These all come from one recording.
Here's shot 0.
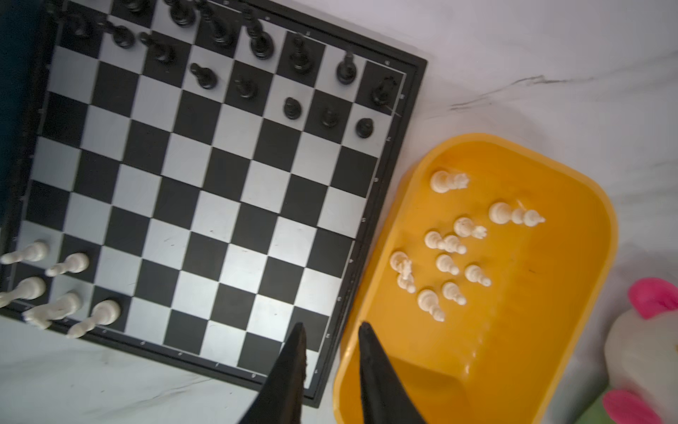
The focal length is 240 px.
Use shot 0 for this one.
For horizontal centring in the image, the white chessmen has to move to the right.
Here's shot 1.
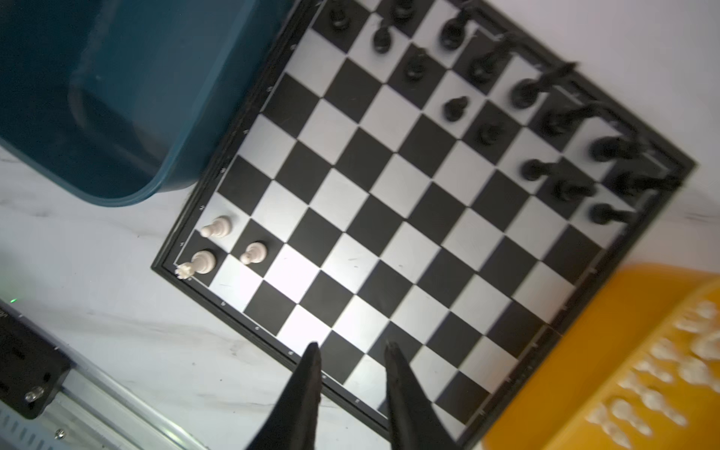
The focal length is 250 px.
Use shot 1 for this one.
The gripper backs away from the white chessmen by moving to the right.
